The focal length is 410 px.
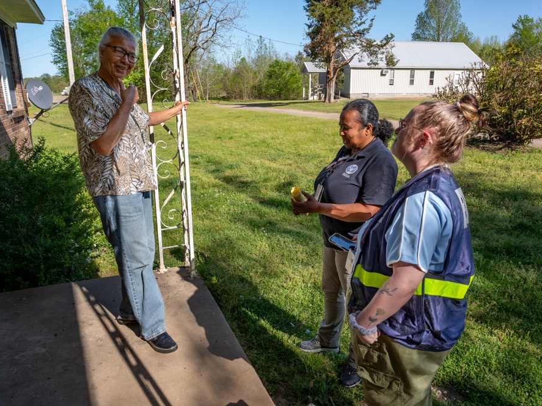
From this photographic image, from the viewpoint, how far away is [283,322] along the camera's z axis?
11.7 ft

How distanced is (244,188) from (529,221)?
462 centimetres

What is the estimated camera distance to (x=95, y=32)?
120ft

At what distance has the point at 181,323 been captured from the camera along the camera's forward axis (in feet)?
9.74

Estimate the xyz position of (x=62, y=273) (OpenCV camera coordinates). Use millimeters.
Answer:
(-1978, 673, 3901)

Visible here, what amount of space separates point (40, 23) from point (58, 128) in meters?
10.8

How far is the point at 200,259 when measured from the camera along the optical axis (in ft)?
15.2

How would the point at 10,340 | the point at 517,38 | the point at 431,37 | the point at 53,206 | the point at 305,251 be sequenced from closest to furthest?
the point at 10,340
the point at 53,206
the point at 305,251
the point at 517,38
the point at 431,37

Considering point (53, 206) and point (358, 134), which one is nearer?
point (358, 134)

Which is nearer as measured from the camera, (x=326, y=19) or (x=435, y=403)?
(x=435, y=403)

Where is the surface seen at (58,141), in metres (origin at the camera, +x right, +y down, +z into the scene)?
(-7.80, -2.27, 15.12)

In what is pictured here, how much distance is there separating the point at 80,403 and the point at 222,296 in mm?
1781

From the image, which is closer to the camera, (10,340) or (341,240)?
(341,240)

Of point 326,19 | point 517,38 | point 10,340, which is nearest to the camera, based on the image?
point 10,340

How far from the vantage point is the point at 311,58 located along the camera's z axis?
27223mm

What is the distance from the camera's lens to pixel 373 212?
2.43 metres

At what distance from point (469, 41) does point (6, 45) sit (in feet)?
206

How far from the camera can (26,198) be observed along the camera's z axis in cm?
384

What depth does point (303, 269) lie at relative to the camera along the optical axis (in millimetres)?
4512

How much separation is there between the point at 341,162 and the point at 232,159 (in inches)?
310

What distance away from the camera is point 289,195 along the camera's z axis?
23.7ft

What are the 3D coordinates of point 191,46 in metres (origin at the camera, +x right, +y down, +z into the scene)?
(-5.86, -11.58, 30.34)

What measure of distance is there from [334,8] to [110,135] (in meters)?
24.5
